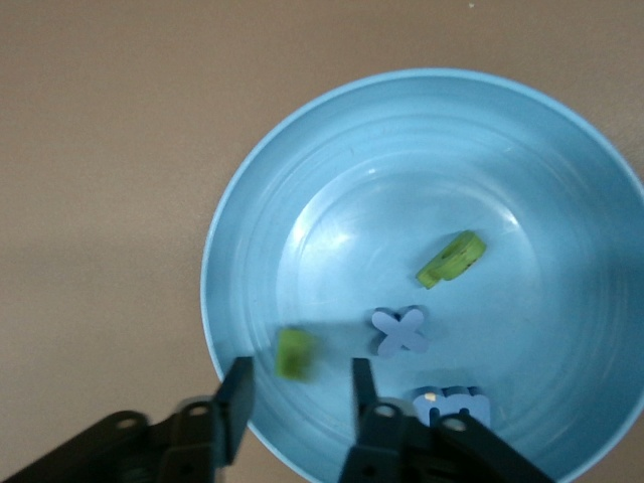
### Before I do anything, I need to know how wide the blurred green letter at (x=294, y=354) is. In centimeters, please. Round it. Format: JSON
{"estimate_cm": 2}

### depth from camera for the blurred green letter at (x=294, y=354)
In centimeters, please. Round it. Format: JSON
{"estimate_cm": 19}

